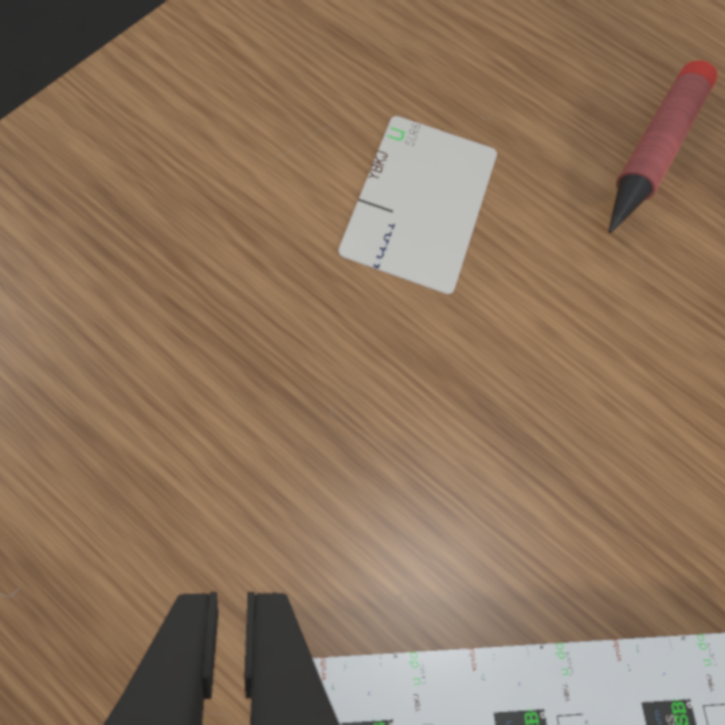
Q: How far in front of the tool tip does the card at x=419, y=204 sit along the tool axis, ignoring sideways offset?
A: 21.9cm.
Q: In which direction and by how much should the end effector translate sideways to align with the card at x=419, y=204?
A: Right: 7.6cm.
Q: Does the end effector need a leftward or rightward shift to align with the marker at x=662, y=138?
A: Right.
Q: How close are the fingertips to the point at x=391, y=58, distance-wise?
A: 30.6cm.
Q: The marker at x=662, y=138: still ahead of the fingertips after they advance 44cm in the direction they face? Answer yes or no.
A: No.
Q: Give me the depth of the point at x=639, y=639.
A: 25.3cm.
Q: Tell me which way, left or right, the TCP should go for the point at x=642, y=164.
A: Right.
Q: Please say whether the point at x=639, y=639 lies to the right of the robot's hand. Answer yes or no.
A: Yes.
